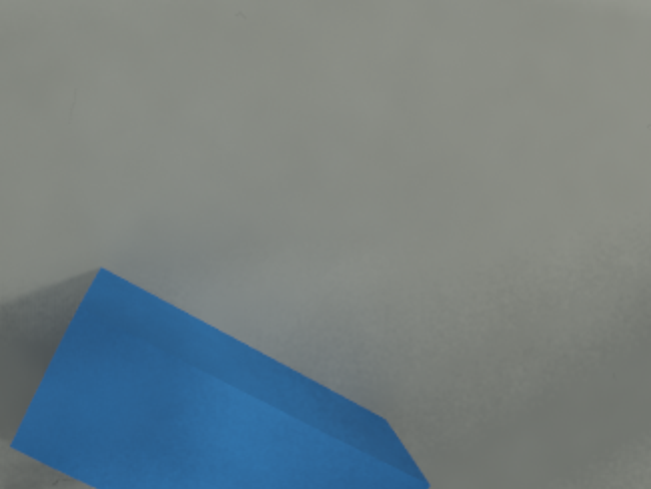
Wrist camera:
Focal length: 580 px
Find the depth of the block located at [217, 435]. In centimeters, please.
I'd say 12 cm.
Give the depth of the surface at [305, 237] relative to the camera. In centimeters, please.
That's 15 cm.
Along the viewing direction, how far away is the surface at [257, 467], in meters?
It's 0.12 m away.
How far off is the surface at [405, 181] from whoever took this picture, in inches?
The depth is 6 in.
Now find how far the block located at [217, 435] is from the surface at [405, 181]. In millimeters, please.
83 mm or so.
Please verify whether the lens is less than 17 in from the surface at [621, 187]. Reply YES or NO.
YES
